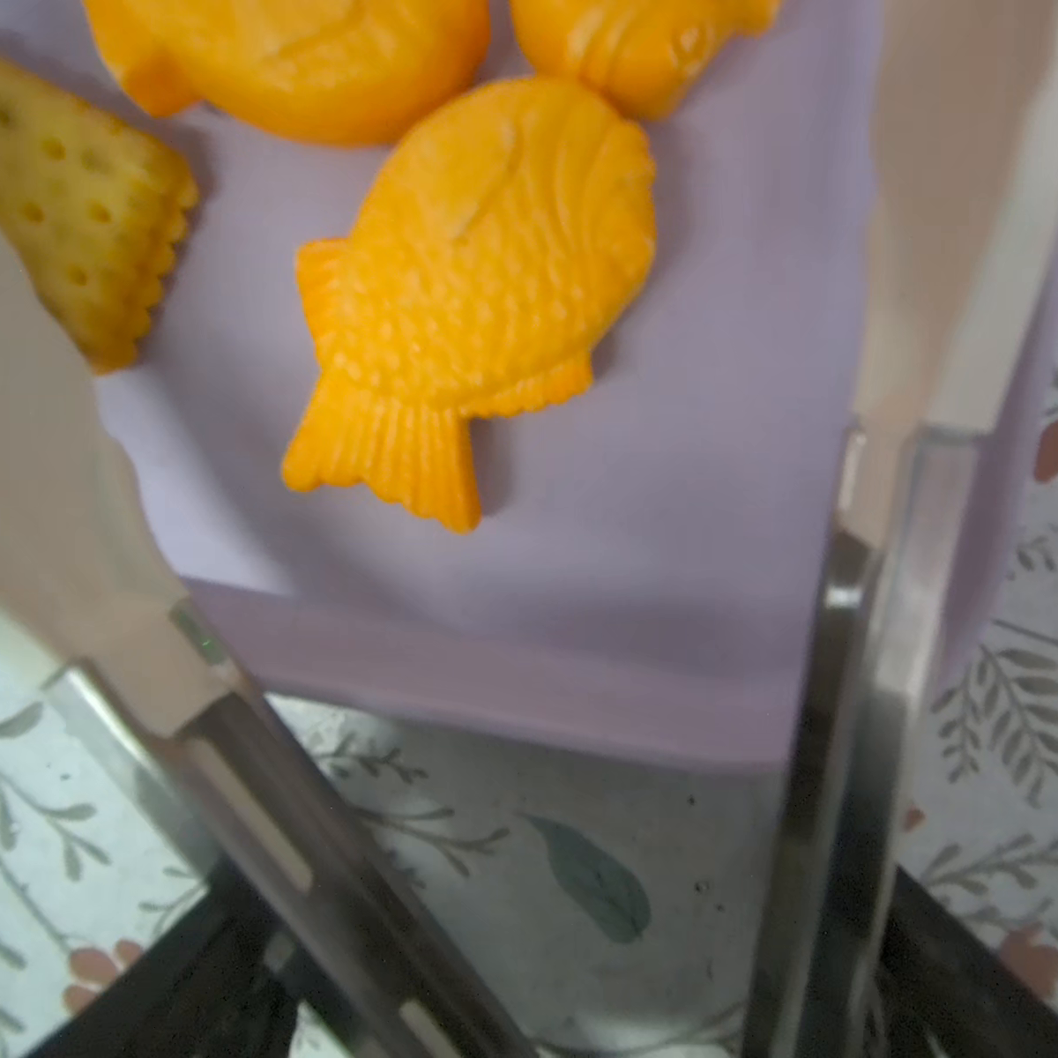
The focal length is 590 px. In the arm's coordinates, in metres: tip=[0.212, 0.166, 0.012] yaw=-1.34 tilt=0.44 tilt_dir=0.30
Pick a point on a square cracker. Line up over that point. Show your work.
Square cracker: at (77, 202)
Where the gripper would land: (572, 839)
Gap right in the image ≈ -0.068 m
Gap up in the image ≈ 0.092 m
Image right, in the arm's axes = (cos(yaw), sin(yaw)) = (cos(-1.34), sin(-1.34)) = (0.229, -0.973)
Image up, in the arm's axes = (-sin(yaw), cos(yaw)) = (0.973, 0.229)
Move = gap right × image right + gap up × image up = -0.068 × (0.229, -0.973) + 0.092 × (0.973, 0.229) = (0.074, 0.087) m
Goal = tip + move = (0.212, 0.166) + (0.074, 0.087) = (0.286, 0.253) m
Length of the move = √(0.074² + 0.087²) = 0.114 m
Lined up before moving (within 0.02 m)? 0.114 ≥ 0.02, so no
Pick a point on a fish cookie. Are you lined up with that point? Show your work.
Fish cookie: at (479, 302)
Where the gripper would land: (572, 839)
Gap right in the image ≈ -0.012 m
Gap up in the image ≈ 0.078 m
Image right, in the arm's axes = (cos(yaw), sin(yaw)) = (cos(-1.34), sin(-1.34)) = (0.229, -0.973)
Image up, in the arm's axes = (-sin(yaw), cos(yaw)) = (0.973, 0.229)
Move = gap right × image right + gap up × image up = -0.012 × (0.229, -0.973) + 0.078 × (0.973, 0.229) = (0.073, 0.030) m
Goal = tip + move = (0.212, 0.166) + (0.073, 0.030) = (0.285, 0.196) m
Length of the move = √(0.073² + 0.030²) = 0.079 m
Lined up (within 0.02 m)? 0.079 ≥ 0.02, so no
